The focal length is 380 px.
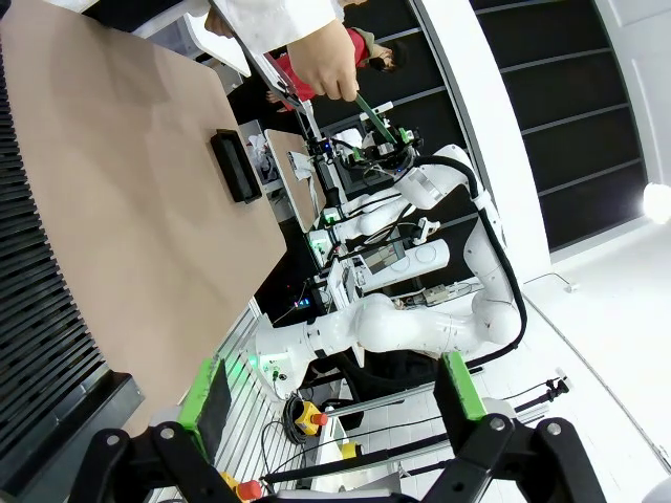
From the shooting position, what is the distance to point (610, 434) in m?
2.05

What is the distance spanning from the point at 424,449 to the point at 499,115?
444.8 cm

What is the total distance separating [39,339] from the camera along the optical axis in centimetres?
24.3

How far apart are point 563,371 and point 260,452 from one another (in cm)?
310.4

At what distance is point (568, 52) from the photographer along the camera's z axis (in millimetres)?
3894

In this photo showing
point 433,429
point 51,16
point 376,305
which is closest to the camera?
point 51,16

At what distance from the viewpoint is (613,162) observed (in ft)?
14.06

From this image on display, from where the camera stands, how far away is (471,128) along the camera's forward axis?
4265 millimetres

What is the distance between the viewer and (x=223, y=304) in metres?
0.65

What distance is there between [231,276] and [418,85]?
14.451ft

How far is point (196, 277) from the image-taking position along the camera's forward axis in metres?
0.59

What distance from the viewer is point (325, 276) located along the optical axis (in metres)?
2.21

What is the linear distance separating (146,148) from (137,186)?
8.5 centimetres

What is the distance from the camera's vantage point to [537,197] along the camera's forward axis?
172.45 inches

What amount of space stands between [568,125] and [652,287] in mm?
2393

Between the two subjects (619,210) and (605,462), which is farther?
(619,210)

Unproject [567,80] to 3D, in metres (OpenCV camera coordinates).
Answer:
(3.109, -2.367, 4.022)

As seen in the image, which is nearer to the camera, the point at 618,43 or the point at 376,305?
the point at 376,305

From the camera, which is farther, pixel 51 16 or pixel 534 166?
pixel 534 166

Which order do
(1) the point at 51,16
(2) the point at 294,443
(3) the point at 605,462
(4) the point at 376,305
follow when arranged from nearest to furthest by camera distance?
(1) the point at 51,16 < (4) the point at 376,305 < (2) the point at 294,443 < (3) the point at 605,462

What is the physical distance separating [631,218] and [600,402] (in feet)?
11.95

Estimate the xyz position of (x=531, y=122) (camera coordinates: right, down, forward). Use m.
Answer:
(2.541, -1.752, 4.269)

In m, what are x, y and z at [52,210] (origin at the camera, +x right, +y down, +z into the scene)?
(-0.301, -0.050, 0.325)
